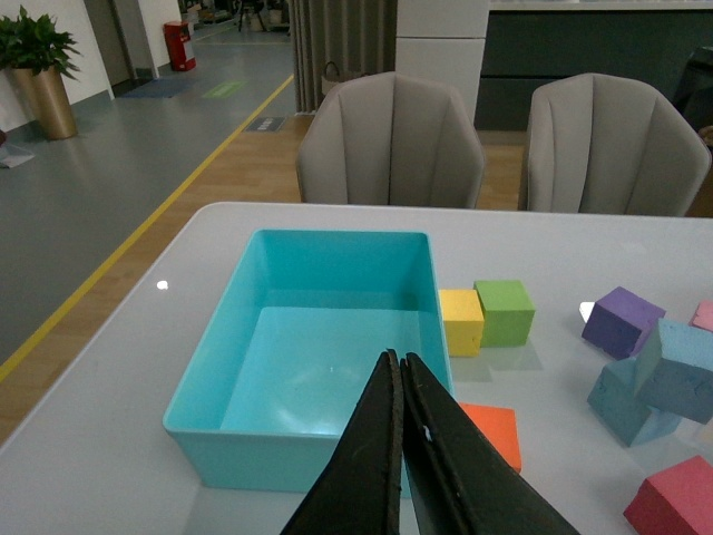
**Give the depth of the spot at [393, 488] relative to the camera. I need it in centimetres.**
6.2 cm

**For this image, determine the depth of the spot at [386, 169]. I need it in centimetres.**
99.3 cm

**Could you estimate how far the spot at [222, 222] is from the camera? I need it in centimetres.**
87.5 cm

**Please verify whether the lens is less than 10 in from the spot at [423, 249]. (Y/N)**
N

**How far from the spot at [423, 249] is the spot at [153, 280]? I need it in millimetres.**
424 mm

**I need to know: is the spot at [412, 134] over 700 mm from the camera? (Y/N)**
Y

